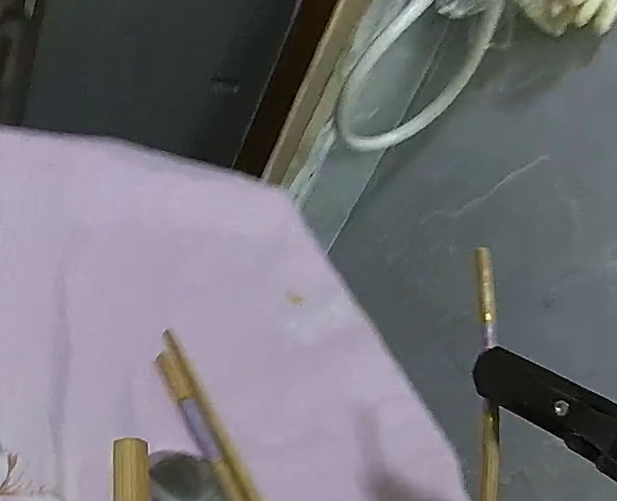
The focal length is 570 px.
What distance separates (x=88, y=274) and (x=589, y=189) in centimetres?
57.4

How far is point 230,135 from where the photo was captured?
122.7 centimetres

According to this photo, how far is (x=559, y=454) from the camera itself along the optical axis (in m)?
0.607

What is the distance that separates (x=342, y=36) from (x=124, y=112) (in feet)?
1.610

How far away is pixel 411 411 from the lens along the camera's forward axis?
0.344 meters

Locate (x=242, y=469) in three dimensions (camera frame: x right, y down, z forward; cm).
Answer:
(-2.8, 9.7, 24.0)

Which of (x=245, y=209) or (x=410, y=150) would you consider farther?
(x=410, y=150)

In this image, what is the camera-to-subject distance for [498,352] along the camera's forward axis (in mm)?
196

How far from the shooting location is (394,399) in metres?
0.345

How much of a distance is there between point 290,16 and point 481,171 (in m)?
0.589

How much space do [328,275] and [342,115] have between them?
0.326 meters

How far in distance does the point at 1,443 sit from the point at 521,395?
19.8cm

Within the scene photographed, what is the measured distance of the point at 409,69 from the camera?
2.688ft

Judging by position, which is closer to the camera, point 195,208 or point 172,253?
point 172,253

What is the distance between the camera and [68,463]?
200mm

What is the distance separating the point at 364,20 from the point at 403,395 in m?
0.579

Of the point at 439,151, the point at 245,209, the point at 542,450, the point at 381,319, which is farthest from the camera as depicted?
the point at 381,319

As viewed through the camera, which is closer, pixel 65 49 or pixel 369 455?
pixel 369 455

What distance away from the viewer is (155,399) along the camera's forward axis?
250 millimetres

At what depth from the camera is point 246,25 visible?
1088 mm

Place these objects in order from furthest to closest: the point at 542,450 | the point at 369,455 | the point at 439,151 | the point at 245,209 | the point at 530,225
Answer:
the point at 439,151 > the point at 530,225 > the point at 542,450 > the point at 245,209 > the point at 369,455

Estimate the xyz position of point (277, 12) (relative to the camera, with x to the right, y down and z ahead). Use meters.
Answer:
(-0.032, -0.492, 1.107)

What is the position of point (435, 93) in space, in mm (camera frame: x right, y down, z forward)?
(193, -228, 791)
